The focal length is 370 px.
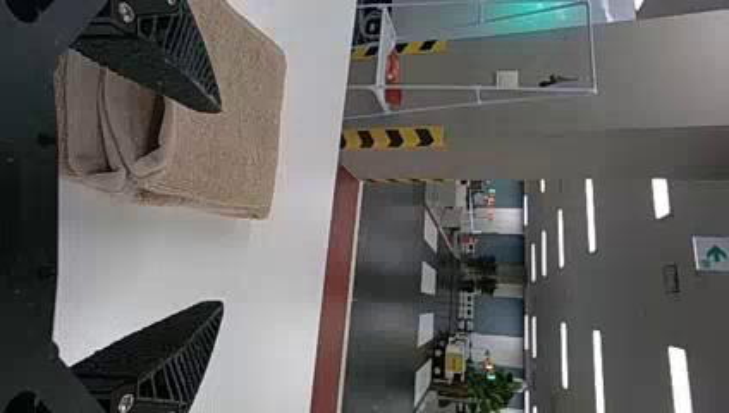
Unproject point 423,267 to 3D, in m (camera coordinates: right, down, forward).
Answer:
(0.964, 1.126, 6.717)

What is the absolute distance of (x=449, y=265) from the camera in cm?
1020.9

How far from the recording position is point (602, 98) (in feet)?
6.731

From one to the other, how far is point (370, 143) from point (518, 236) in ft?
38.092

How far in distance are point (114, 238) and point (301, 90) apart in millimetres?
328

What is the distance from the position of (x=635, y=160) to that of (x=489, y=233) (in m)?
10.793

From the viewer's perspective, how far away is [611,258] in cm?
513.7

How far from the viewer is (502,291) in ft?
42.444

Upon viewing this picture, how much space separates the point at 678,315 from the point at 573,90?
2.758 m

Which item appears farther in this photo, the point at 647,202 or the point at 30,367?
the point at 647,202

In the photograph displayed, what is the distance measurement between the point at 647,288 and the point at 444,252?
540.4 centimetres

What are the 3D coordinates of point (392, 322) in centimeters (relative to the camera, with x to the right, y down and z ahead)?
(27.9, 144.2, 457.3)

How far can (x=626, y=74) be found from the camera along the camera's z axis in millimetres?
2041

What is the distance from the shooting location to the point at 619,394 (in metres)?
4.687

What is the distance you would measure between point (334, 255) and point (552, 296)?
25.461 ft

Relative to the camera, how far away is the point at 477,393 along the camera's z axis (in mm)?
8201

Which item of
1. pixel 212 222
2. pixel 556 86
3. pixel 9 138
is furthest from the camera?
pixel 556 86

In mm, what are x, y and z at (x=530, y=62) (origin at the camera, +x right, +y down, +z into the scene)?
(961, -852, 2226)

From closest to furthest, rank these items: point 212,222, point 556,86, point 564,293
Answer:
point 212,222
point 556,86
point 564,293

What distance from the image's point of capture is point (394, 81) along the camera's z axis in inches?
88.96

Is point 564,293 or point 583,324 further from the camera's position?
point 564,293

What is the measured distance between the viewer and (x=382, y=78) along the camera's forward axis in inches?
83.83
